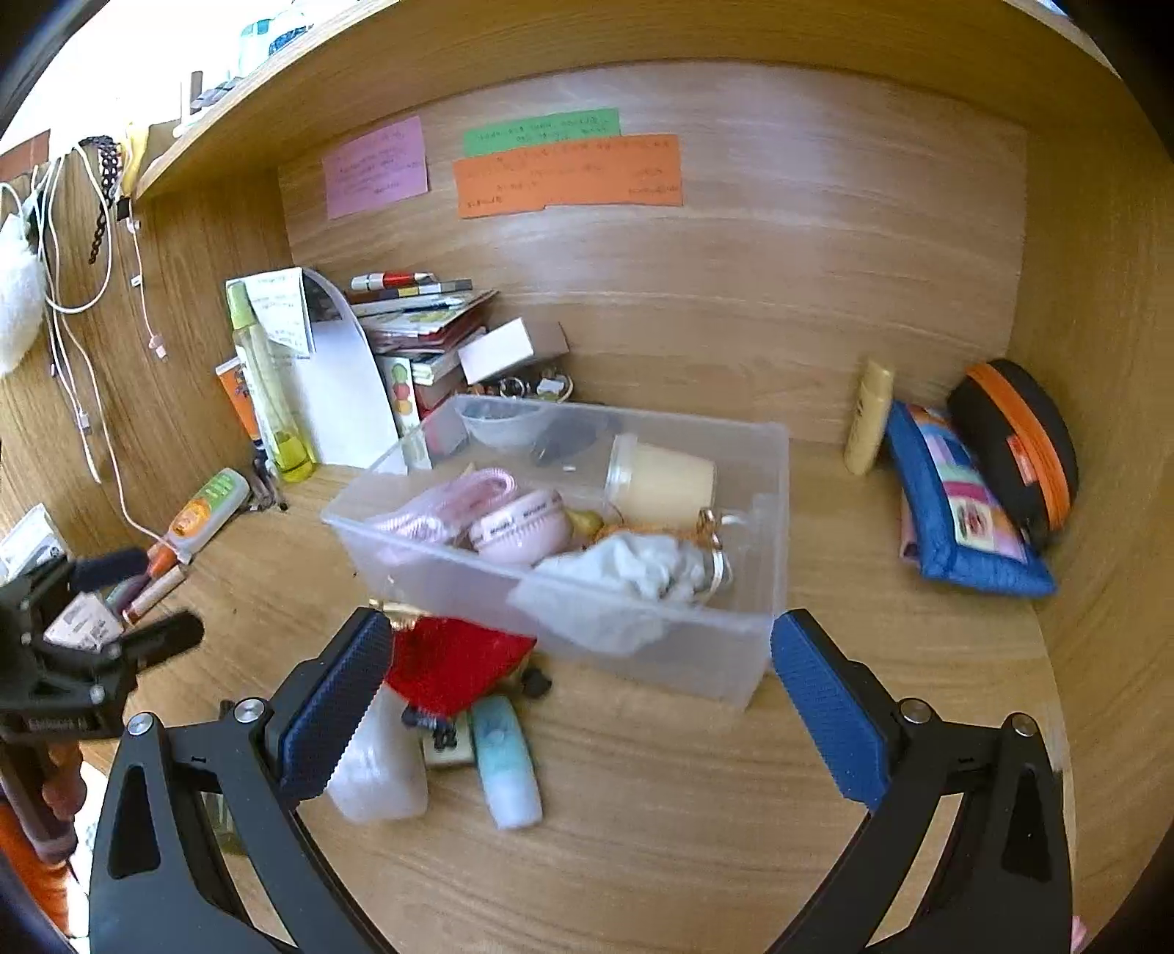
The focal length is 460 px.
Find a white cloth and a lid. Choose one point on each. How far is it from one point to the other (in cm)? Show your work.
White cloth: pixel (629, 564), depth ≈ 21.2 cm
Lid: pixel (242, 312), depth ≈ 31.2 cm
Gap in the image plane ≈ 39.0 cm
Depth gap = 31.2 - 21.2 = 10.0 cm
Total distance = √(gap in the image plane² + depth gap²) = √(39.0² + 10.0²) = 40.3 cm
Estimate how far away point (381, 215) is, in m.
0.38
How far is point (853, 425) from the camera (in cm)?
33.8
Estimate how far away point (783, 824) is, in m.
0.15
